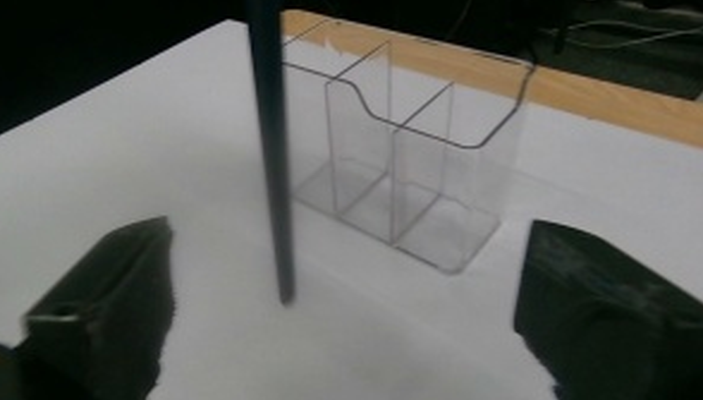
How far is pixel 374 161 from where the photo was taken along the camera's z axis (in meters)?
0.28

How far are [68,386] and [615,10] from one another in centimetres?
227.7

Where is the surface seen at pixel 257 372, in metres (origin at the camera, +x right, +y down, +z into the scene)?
(-0.047, 0.085, 0.250)

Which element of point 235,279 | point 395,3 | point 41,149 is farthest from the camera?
point 395,3

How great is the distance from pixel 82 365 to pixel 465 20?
154.8cm

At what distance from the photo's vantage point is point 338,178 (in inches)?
12.14

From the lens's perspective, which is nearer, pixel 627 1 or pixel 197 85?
pixel 197 85

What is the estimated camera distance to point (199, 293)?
0.29 meters

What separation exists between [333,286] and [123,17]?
3.207 ft

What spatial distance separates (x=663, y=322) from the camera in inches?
2.72

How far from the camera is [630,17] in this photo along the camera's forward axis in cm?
195.2

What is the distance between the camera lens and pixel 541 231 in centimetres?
9.4

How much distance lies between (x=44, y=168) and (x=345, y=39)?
0.26m

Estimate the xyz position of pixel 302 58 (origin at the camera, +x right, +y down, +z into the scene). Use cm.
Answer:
(-2.9, -8.2, 30.6)

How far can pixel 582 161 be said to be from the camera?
367mm

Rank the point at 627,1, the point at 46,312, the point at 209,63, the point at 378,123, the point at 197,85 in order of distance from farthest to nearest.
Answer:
the point at 627,1 > the point at 209,63 > the point at 197,85 > the point at 378,123 > the point at 46,312

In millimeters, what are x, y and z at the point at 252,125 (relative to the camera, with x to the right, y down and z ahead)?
(-82, -60, 422)

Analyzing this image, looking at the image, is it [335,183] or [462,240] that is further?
[335,183]

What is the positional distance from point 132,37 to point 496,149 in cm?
102.6

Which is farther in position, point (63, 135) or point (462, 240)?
point (63, 135)

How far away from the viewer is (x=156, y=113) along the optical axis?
1.460 ft

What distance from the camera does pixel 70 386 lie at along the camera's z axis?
2.43 inches

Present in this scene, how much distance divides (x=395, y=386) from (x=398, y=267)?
7.6 cm
